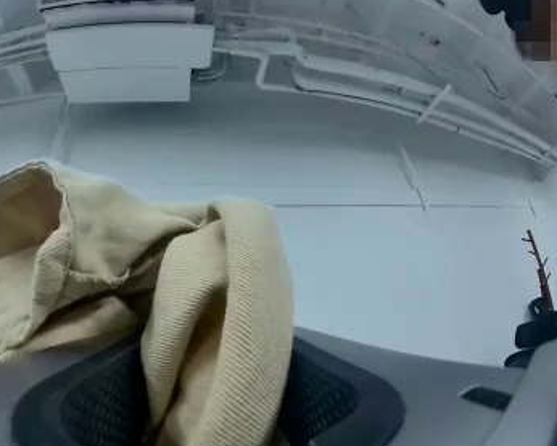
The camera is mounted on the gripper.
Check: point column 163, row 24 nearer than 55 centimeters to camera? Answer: No.
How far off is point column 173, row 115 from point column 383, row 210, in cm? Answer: 169.9 centimeters.
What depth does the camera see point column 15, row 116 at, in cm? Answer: 111.0 centimeters.
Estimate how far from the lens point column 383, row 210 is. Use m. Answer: 1.775 meters.
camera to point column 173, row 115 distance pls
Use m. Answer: 1.623 meters.
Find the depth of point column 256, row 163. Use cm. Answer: 162.4 centimeters.
